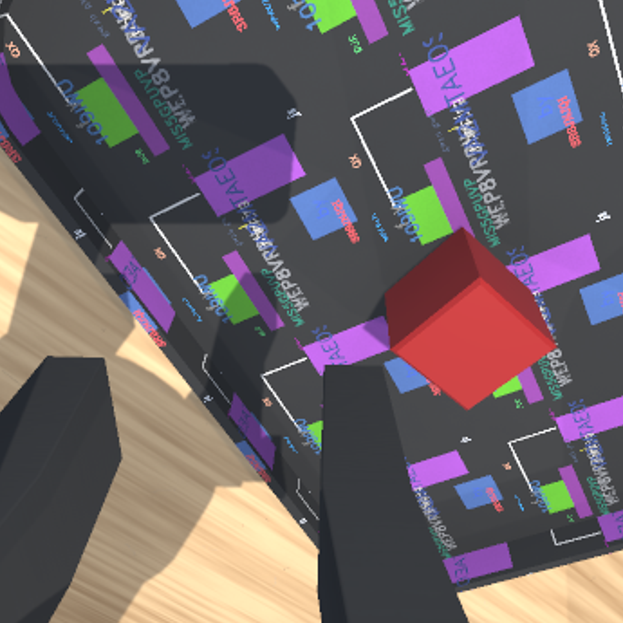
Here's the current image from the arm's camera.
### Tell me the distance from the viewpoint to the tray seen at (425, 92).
around 18.2 cm

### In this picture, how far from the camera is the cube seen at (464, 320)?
around 18.3 cm

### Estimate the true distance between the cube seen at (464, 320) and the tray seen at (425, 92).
around 6.7 cm

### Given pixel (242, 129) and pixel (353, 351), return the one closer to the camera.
pixel (242, 129)

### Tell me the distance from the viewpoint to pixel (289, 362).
around 23.8 cm

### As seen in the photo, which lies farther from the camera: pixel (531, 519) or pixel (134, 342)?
pixel (531, 519)

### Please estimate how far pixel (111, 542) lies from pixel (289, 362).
around 14.3 cm

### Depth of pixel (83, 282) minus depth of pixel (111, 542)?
around -7.9 cm

